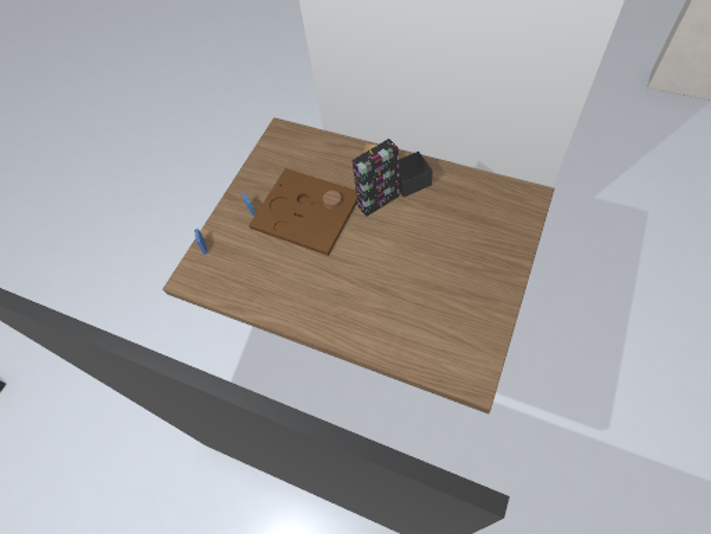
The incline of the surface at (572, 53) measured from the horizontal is 90 deg.
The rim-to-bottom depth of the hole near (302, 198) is 0.5 in.
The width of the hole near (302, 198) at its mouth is 1.2 in.
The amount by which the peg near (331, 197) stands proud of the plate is 0.6 in.
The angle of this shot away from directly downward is 30 deg.
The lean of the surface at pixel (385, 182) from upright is 0 deg.
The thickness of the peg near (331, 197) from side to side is 1.7 in.
